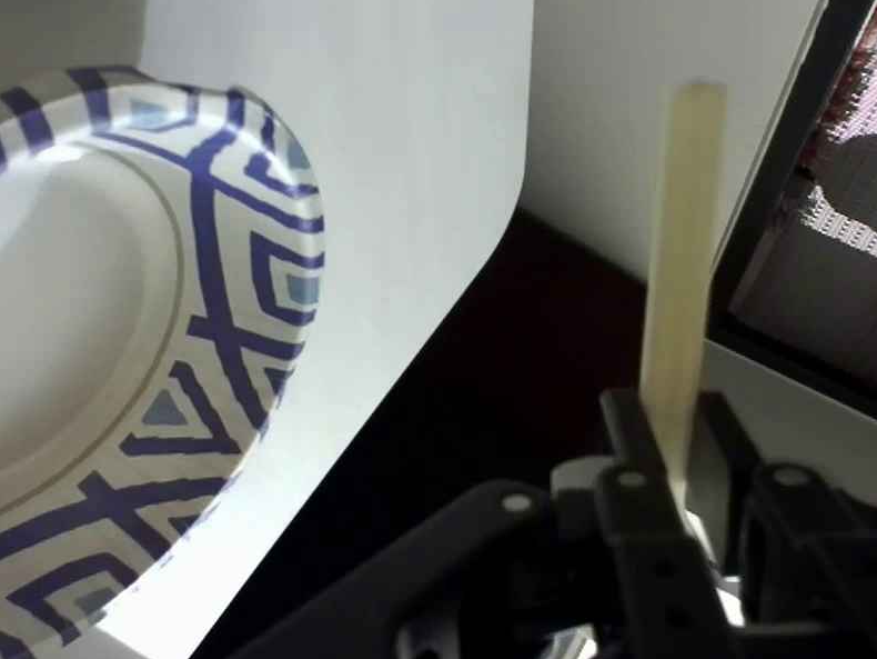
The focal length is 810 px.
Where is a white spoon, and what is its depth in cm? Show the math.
Location: (684, 242)
Endpoints: (647, 291), (709, 297)
Apparent size = √((709 - 647)² + (297 - 291)²) = 62 px
Actual size ≈ 1.1 cm
Depth = focal length · actual size / apparent size = 810 · 1.1 / 62 = 14.4 cm
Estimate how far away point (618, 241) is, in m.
1.050
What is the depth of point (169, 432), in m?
0.239
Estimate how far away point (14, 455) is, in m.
0.211
